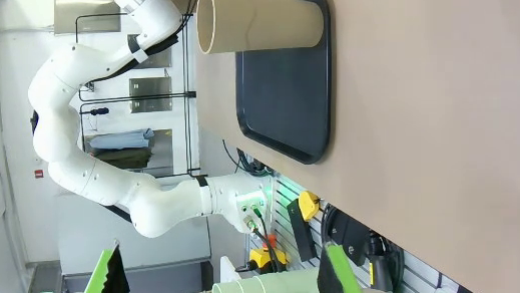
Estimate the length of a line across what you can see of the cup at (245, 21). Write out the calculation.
Real size ≈ 17.1 cm
Edge pixels: (196, 21), (323, 21)
Size in pixels = 323 - 196 = 127 px
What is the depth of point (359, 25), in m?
0.390
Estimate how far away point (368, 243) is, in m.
0.597
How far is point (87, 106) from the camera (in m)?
4.038
